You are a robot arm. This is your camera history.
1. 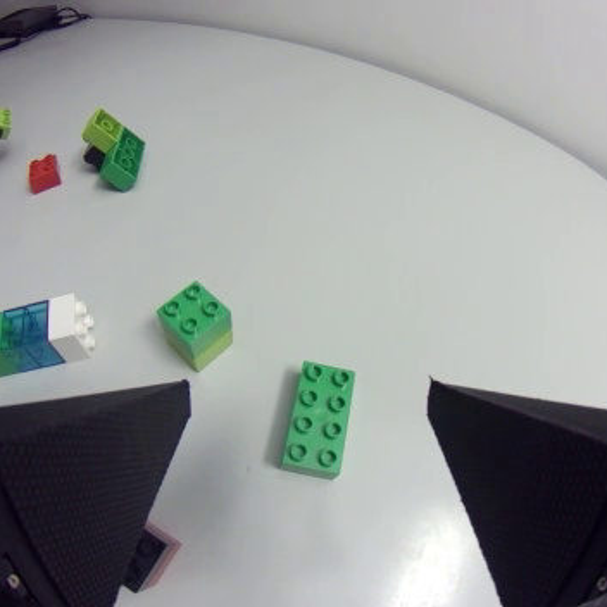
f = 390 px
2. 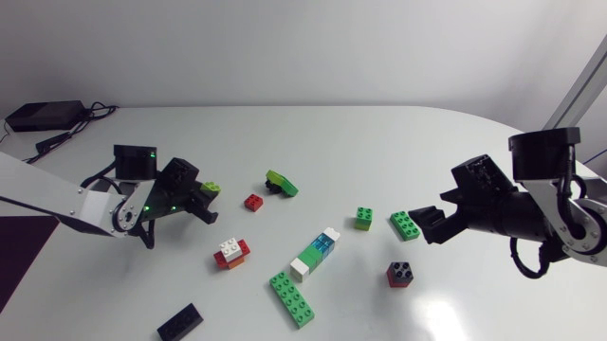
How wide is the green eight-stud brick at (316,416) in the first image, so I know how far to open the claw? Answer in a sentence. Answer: The true width of the green eight-stud brick at (316,416) in the first image is 31 millimeters.
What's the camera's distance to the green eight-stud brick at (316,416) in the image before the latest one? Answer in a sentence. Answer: The depth of the green eight-stud brick at (316,416) in the image before the latest one is 208 millimeters.
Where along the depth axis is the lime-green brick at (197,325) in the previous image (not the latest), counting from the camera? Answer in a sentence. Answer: The distance between the lens and the lime-green brick at (197,325) in the previous image (not the latest) is 207 millimeters.
